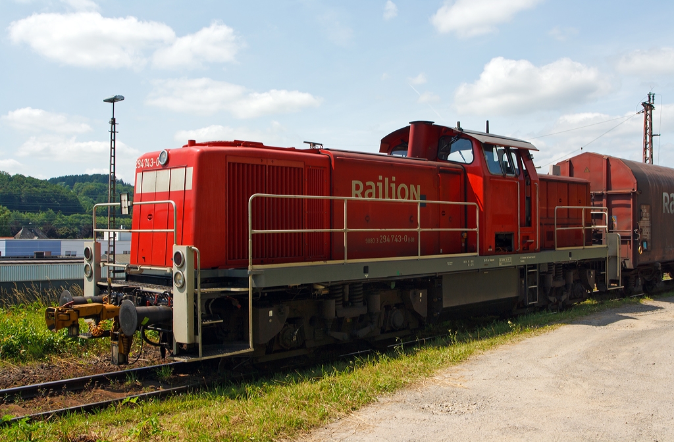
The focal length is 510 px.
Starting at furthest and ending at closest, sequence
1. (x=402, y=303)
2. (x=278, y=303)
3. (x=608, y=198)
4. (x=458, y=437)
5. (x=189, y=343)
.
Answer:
1. (x=608, y=198)
2. (x=402, y=303)
3. (x=278, y=303)
4. (x=189, y=343)
5. (x=458, y=437)

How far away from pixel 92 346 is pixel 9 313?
3.24 m

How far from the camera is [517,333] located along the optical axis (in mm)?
9008

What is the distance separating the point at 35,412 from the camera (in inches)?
227

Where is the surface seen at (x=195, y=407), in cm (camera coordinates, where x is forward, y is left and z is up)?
(589, 163, -214)

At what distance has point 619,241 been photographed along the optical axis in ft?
43.8

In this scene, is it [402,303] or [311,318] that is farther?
[402,303]

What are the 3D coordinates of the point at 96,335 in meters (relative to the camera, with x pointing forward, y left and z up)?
(6.76, 3.17, -1.51)

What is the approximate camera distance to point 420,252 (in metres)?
9.11

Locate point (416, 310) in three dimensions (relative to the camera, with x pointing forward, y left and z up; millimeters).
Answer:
(9070, -1401, -1575)

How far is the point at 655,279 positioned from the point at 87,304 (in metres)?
15.9

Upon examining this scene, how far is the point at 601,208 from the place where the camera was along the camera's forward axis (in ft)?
43.5

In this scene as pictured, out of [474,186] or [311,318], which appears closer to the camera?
[311,318]

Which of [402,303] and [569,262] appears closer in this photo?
[402,303]

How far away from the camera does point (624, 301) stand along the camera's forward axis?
43.1 feet

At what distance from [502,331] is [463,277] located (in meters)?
1.23

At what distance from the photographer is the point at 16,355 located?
810cm

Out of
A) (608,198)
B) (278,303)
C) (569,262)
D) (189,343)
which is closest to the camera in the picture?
(189,343)

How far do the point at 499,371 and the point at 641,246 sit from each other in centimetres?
1032

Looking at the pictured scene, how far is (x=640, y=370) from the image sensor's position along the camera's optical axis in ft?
22.1

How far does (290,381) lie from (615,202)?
1222 cm

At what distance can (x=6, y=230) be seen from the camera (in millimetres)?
75125

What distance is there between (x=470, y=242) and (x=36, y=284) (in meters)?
10.1
